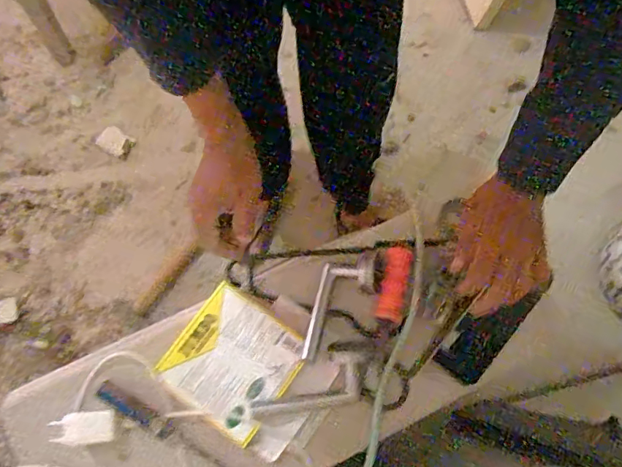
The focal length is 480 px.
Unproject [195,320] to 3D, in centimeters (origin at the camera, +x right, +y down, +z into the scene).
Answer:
(-13.3, 10.2, 56.6)

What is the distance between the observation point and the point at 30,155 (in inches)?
46.39

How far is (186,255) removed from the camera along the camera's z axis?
3.624ft

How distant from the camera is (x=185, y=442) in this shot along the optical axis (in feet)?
1.762

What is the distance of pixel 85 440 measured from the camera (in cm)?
52.6

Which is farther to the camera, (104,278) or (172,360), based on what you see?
(104,278)

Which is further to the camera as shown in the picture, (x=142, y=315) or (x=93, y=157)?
(x=93, y=157)

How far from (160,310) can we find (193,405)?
1.840 ft

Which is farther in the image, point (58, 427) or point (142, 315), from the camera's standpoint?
point (142, 315)

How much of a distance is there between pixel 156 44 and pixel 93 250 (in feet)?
2.478

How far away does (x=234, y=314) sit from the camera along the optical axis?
56.7 cm

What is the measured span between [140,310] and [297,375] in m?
0.616

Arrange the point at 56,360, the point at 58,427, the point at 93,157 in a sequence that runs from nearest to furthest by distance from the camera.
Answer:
the point at 58,427, the point at 56,360, the point at 93,157

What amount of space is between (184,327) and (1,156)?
34.76 inches

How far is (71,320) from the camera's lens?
3.551ft

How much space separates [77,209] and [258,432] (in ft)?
2.695

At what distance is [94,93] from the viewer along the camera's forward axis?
1.204m

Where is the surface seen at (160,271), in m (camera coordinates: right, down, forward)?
(-0.333, 0.085, 1.091)

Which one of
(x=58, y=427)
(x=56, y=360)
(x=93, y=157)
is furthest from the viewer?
(x=93, y=157)

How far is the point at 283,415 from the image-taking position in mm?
545

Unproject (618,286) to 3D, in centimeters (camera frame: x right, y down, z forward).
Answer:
(65.1, 11.3, 99.2)

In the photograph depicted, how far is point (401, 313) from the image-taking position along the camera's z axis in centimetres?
56.8

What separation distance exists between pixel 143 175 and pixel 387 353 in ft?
2.673
